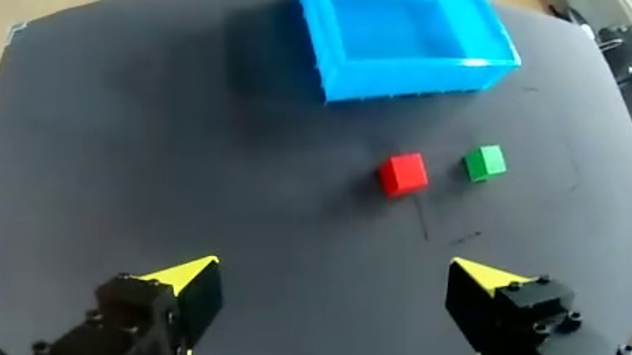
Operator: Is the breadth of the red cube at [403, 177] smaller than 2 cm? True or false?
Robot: false
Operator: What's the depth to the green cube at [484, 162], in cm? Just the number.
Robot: 29.6
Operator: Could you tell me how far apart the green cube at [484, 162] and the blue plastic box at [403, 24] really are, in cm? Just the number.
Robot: 19.8
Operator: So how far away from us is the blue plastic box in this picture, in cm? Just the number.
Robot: 37.1
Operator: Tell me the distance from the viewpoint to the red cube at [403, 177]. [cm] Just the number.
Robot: 26.8
